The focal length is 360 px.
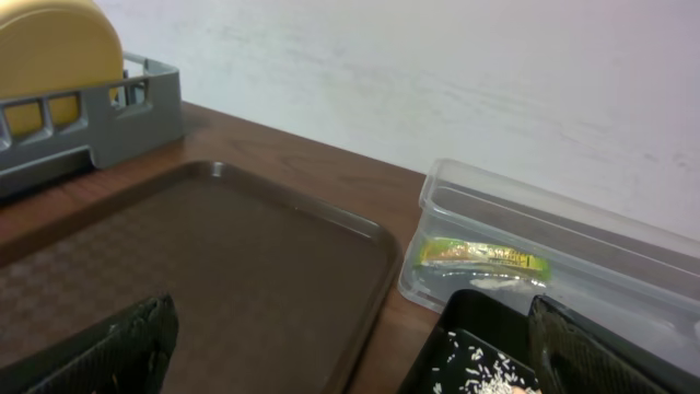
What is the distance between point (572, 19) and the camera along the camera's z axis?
1.511ft

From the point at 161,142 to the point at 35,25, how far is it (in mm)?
215

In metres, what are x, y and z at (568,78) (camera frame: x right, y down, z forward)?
(0.308, -0.163, 0.489)

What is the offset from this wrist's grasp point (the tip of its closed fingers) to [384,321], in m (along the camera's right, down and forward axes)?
(0.034, 0.079, 0.226)

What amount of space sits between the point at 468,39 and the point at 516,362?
418mm

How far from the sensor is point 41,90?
0.348m

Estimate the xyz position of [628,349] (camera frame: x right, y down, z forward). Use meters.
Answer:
(0.052, 0.029, 0.065)

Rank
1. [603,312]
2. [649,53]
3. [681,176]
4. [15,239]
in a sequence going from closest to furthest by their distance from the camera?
[15,239] → [603,312] → [649,53] → [681,176]

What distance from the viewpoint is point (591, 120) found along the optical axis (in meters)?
0.501

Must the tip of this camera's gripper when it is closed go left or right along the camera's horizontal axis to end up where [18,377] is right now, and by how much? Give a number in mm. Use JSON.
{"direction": "left", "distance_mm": 52}

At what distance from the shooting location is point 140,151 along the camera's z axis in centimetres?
48.5

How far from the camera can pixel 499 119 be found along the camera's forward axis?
0.536 metres

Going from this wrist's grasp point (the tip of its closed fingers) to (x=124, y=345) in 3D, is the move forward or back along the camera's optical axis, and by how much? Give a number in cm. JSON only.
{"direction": "back", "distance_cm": 2.0}

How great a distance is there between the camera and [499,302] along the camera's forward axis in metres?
0.302

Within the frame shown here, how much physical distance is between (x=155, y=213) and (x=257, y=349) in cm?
20.2

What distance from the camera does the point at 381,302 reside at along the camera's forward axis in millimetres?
335

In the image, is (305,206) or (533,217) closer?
(533,217)

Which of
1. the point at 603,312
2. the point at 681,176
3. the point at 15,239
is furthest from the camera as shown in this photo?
the point at 681,176

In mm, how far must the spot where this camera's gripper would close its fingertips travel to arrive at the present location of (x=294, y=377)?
193

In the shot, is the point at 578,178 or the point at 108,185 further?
the point at 578,178

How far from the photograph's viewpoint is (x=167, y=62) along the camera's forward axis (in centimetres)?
66.1

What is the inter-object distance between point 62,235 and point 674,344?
0.593m

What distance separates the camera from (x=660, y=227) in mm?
532

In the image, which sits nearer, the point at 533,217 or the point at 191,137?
the point at 533,217

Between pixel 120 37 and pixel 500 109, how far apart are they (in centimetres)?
69.5

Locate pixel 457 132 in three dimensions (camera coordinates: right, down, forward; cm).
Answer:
(17.6, -9.9, 56.1)

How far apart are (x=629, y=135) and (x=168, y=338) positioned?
0.613 metres
